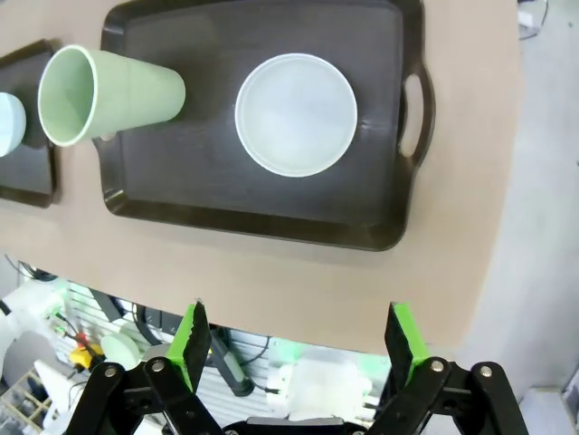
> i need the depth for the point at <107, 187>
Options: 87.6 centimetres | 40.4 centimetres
40.4 centimetres
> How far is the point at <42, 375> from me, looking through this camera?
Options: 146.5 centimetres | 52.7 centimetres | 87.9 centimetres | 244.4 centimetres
87.9 centimetres
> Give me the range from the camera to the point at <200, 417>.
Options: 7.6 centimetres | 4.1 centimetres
7.6 centimetres
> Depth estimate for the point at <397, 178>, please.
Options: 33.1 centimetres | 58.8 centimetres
33.1 centimetres
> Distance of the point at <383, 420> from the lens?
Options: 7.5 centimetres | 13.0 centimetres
7.5 centimetres
